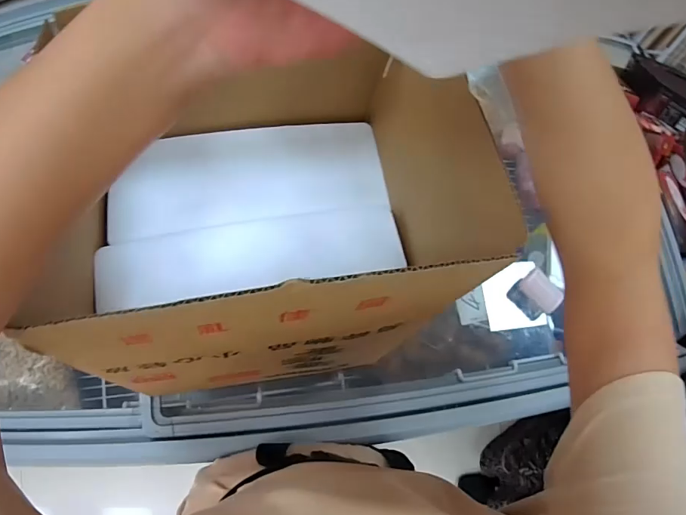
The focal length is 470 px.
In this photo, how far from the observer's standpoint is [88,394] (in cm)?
73.0

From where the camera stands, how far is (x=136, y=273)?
38.9 centimetres

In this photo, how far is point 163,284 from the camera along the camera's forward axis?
0.385 metres

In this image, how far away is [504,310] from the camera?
2.595ft

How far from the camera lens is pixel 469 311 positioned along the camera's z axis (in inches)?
31.27

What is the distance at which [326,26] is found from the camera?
1.467 feet

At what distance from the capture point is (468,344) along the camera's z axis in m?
0.791

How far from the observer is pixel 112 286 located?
379 millimetres

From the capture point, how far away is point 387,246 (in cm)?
44.2
